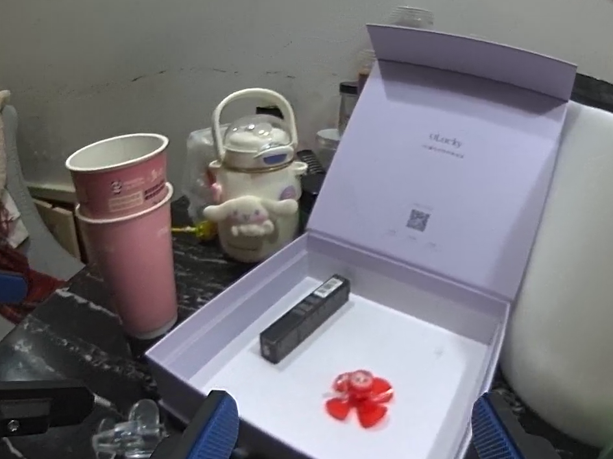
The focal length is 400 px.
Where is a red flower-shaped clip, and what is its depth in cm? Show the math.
Location: (359, 399)
Endpoints: (329, 387), (389, 408)
Span in the image = sqrt((389 - 329)^2 + (408 - 387)^2) = 64 px
Real span ≈ 5.2 cm
Distance = focal length * real span / span in the image = 400 * 5.2 / 64 = 32.5 cm
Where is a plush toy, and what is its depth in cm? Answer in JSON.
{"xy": [253, 203], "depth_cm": 39.3}
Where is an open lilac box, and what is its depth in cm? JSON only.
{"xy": [207, 327], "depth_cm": 31.6}
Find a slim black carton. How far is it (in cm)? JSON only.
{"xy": [305, 316], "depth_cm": 35.5}
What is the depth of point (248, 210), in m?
0.394
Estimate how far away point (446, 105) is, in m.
0.383
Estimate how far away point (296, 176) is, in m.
0.429
